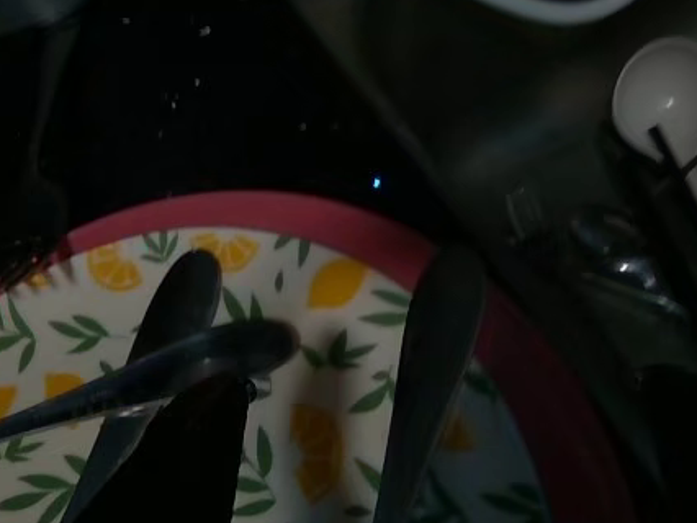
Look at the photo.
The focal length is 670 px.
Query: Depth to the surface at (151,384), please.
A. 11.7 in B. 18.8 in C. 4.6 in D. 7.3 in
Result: D
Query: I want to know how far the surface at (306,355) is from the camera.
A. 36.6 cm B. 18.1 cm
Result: B
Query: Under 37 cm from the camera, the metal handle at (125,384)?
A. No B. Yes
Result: B
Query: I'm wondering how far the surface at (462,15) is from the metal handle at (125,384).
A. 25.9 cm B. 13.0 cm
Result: A
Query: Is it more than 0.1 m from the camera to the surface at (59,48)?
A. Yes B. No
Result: A
